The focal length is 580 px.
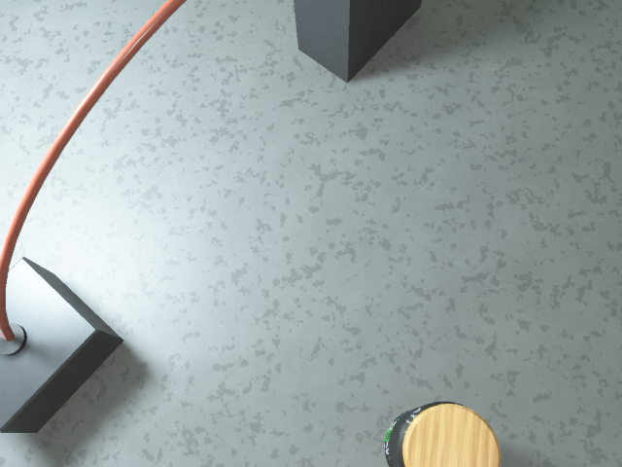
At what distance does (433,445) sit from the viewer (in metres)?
0.360

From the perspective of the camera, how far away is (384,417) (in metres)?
0.498

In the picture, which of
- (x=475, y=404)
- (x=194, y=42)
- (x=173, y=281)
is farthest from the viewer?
(x=194, y=42)

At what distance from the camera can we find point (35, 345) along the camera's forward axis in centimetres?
47.0

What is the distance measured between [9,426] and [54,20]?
44.3cm

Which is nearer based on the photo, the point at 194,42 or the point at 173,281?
the point at 173,281

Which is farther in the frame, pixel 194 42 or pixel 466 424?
pixel 194 42

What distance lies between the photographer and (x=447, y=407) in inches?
14.43

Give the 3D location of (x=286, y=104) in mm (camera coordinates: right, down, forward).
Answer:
(-26, -135, 604)

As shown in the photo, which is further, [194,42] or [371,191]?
[194,42]

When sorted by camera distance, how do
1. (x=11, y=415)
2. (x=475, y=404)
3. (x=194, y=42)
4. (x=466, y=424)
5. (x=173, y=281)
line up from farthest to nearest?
(x=194, y=42) → (x=173, y=281) → (x=475, y=404) → (x=11, y=415) → (x=466, y=424)

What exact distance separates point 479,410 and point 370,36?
368 millimetres

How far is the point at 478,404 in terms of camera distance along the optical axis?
0.498 m

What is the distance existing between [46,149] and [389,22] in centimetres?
37.8

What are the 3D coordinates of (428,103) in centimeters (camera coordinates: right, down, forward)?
(12.1, -13.4, 59.7)

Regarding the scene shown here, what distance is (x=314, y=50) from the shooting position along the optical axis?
60.1 centimetres

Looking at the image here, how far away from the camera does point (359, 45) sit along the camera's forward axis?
56.7 cm

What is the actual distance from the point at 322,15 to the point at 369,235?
211 millimetres

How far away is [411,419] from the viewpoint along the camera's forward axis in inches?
15.04

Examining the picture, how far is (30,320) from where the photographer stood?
1.564 ft

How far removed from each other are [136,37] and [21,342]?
278mm

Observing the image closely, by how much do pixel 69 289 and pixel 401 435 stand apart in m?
0.337

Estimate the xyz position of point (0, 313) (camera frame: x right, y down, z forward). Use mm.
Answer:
(-230, 59, 427)
